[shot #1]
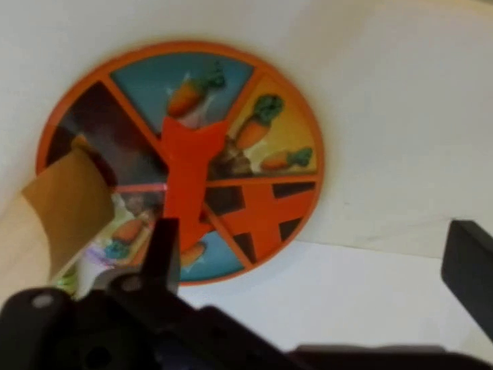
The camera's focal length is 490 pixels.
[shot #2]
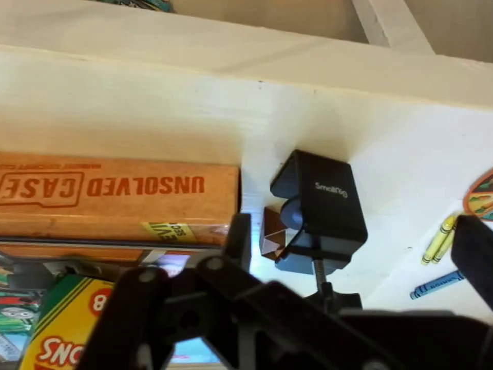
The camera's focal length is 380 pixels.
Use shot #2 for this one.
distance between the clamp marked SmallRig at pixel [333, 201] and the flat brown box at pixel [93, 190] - 15.8 cm
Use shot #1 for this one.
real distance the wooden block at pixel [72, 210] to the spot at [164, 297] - 5.5 cm
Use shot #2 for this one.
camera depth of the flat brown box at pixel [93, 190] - 25.6 cm
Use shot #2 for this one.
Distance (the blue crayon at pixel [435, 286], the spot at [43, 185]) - 42.8 cm
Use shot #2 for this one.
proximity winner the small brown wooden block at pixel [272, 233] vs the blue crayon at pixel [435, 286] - the small brown wooden block
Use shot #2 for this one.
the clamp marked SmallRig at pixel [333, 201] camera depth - 24.5 cm
